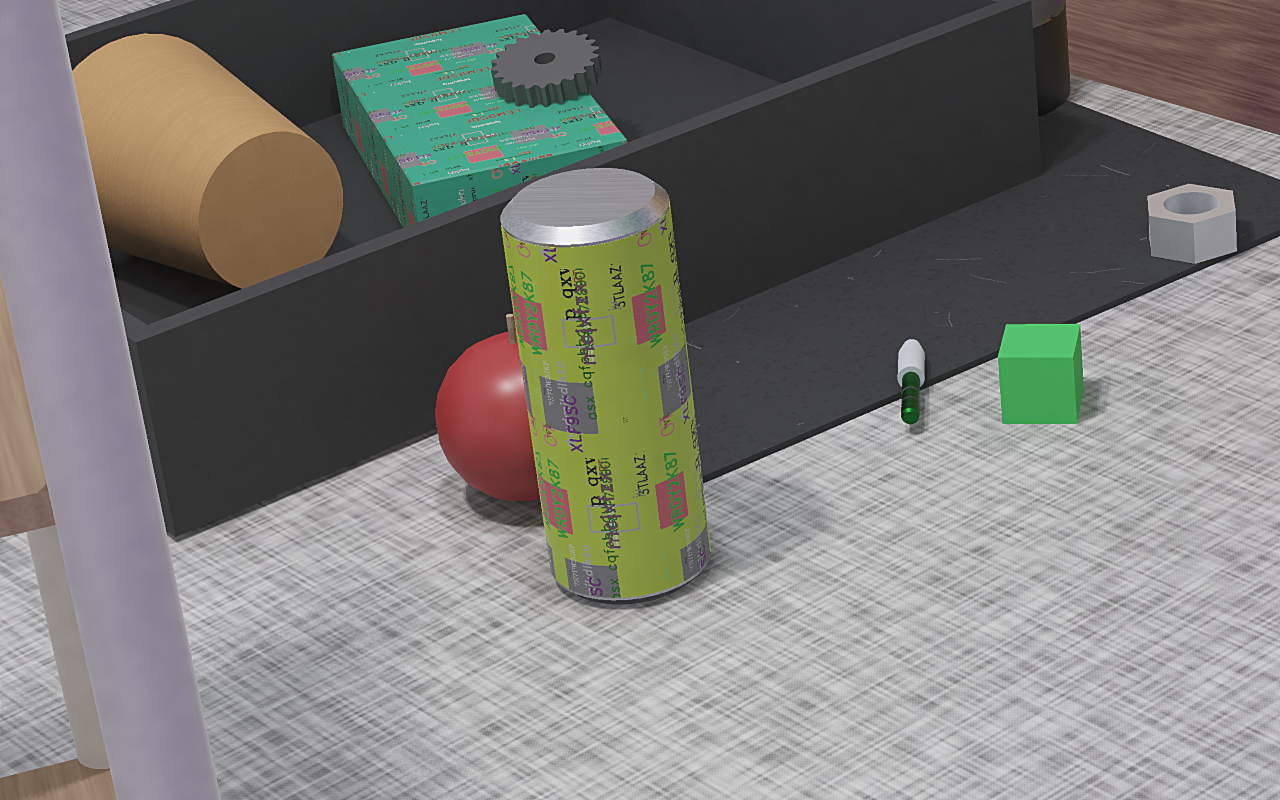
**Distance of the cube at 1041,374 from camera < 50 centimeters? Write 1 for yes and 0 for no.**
0

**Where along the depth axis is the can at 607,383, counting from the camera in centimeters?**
101 centimeters

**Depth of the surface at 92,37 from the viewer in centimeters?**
137 centimeters

